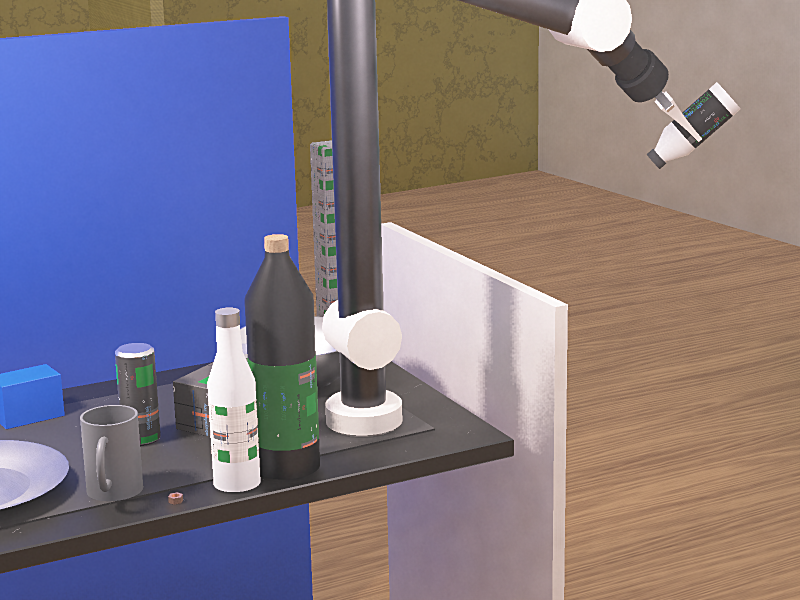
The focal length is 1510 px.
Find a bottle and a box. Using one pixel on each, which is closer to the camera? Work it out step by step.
Bottle: pixel (283, 364), depth ~ 189.8 cm
Box: pixel (30, 396), depth ~ 213.8 cm
Depths: 189.8 < 213.8
Closer: bottle
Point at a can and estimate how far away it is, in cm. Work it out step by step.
Location: (139, 387)
Edge pixels: (133, 343), (141, 445)
Size in the image = sqrt((141 - 133)**2 + (445 - 343)**2) = 102 px
Actual size ~ 14.1 cm
Distance = focal length * actual size / size in the image = 1510 * 14.1 / 102 = 208.7 cm
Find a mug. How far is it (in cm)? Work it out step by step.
Location: (111, 452)
Edge pixels: (107, 405), (115, 500)
Size in the image = sqrt((115 - 107)**2 + (500 - 405)**2) = 95 px
Actual size ~ 12.3 cm
Distance = focal length * actual size / size in the image = 1510 * 12.3 / 95 = 195.5 cm
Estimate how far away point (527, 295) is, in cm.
209.0
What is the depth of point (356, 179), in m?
1.988
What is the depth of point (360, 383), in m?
2.073
